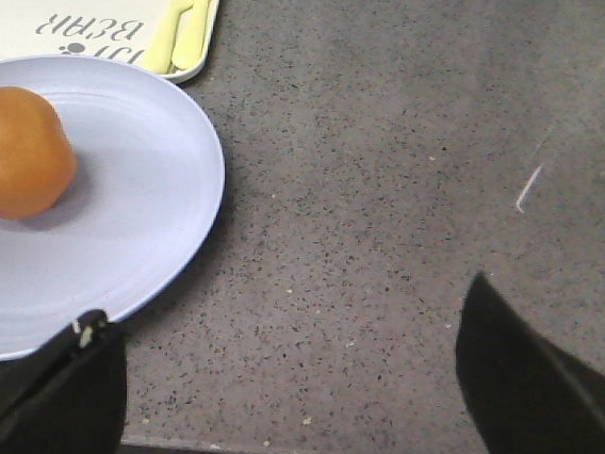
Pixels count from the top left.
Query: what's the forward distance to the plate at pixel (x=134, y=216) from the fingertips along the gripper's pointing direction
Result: 20.6 centimeters.
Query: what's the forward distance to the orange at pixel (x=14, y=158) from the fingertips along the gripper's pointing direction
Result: 16.2 centimeters.
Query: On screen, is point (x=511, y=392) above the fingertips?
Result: No.
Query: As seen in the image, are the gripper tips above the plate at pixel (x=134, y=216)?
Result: No.
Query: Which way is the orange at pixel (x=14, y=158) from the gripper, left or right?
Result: That's left.
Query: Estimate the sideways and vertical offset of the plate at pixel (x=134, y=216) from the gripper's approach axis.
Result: In the gripper frame, pointing the fingers straight at the plate at pixel (x=134, y=216) calls for a shift of 9.4 centimeters left and 5.5 centimeters down.
